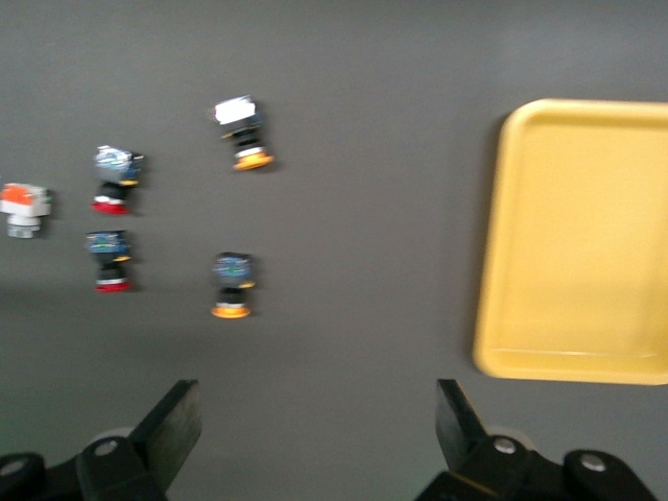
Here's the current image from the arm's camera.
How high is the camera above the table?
The camera is at 49.3cm.
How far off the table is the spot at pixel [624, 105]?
Its height is 1.9cm.
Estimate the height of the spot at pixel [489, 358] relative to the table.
It's 2.3cm up.
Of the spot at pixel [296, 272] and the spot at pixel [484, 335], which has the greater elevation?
It's the spot at pixel [484, 335].
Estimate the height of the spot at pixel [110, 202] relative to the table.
It's 2.6cm up.
